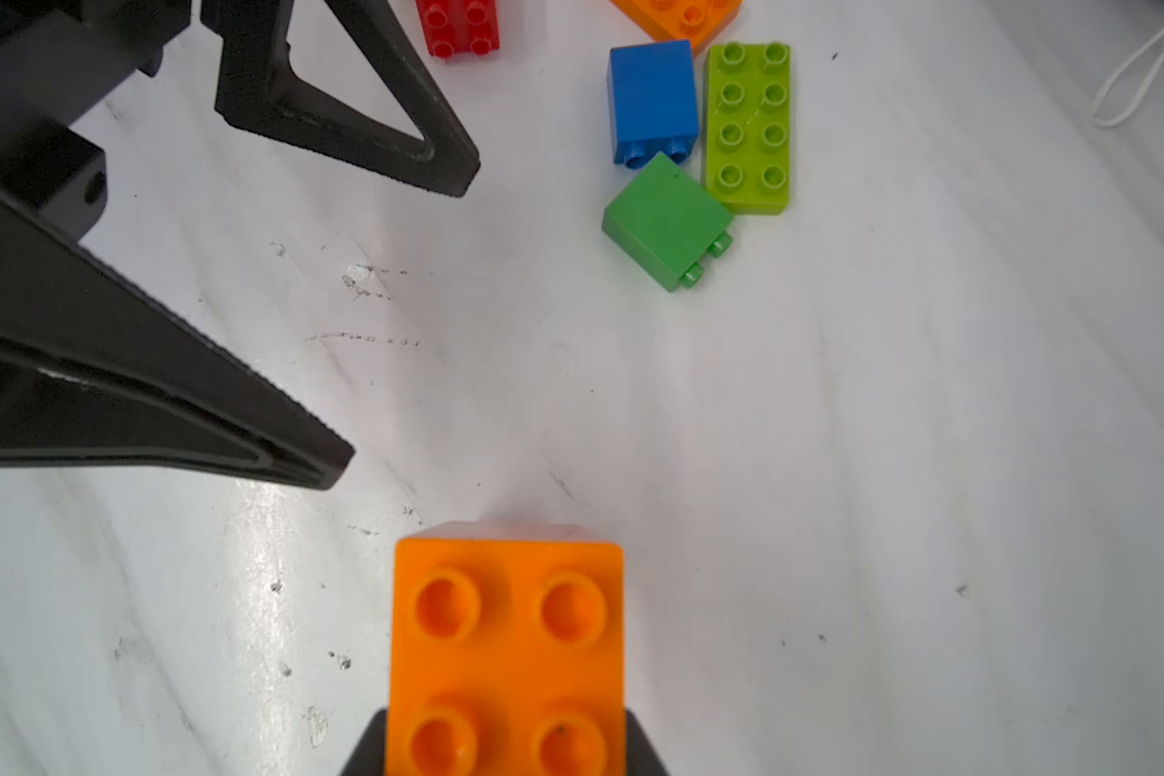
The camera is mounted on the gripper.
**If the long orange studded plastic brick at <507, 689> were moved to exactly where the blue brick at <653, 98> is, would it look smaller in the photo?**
yes

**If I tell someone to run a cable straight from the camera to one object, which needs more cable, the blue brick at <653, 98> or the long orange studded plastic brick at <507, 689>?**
the blue brick

